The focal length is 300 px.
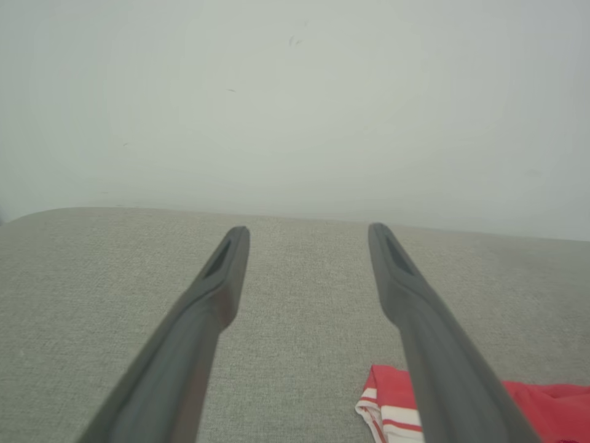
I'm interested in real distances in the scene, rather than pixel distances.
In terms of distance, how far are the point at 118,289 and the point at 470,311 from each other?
0.371 metres

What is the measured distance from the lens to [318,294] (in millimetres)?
327

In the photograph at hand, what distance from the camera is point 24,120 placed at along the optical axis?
0.597 metres

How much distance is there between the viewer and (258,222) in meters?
0.469

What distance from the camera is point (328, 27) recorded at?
49.2 centimetres

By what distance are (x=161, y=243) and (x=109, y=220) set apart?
115 millimetres

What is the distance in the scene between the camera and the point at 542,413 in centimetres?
21.6

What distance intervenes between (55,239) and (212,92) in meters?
0.336

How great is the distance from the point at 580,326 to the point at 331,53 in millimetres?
528

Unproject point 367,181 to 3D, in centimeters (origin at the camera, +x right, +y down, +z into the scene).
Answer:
(15.4, -8.5, 62.8)

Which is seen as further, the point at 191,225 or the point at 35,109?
the point at 35,109

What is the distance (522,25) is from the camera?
1.550 ft

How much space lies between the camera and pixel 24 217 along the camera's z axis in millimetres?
469

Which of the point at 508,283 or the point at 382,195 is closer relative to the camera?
the point at 508,283

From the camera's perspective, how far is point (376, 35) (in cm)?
49.4

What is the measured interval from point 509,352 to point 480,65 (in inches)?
19.55

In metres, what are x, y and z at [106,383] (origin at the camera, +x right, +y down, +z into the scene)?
(-0.143, 0.122, 0.238)

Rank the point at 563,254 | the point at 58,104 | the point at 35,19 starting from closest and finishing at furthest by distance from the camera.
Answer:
the point at 563,254, the point at 35,19, the point at 58,104

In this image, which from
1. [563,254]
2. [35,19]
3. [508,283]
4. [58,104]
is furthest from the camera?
[58,104]

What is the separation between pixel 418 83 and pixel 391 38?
9.5 centimetres

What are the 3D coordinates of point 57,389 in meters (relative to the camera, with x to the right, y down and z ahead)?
(-0.176, 0.125, 0.233)

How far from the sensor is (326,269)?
0.364 m

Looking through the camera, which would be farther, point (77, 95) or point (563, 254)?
point (77, 95)
